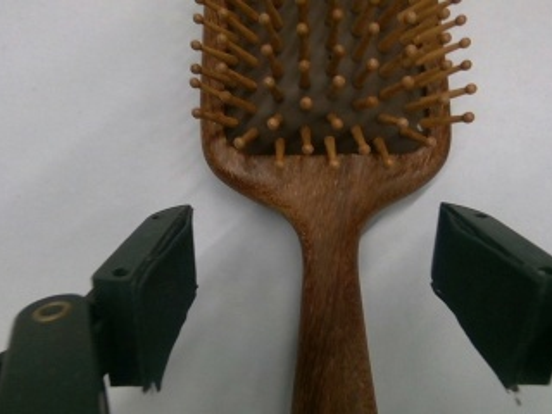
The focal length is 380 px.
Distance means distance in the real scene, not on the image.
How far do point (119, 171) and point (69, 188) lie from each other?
0.061 ft

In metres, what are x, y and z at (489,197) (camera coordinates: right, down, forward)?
(0.075, -0.003, 0.131)

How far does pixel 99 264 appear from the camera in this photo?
0.127 metres

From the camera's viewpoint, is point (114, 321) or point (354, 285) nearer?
point (114, 321)

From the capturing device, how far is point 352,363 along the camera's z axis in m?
0.103

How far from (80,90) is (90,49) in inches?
0.69

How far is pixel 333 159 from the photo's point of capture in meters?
0.115

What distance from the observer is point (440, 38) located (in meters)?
0.104

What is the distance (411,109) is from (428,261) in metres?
0.051

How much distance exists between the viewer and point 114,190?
0.434 ft

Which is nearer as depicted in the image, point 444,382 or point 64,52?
point 444,382

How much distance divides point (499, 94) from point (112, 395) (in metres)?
0.163

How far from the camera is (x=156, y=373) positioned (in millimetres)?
72

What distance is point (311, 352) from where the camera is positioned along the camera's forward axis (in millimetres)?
105

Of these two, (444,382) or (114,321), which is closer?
(114,321)

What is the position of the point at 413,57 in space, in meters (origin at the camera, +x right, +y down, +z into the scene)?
(0.037, -0.040, 0.100)

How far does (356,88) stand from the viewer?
0.116 metres

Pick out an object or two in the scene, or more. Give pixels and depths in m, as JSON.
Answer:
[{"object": "hairbrush", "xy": [333, 199], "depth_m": 0.115}]
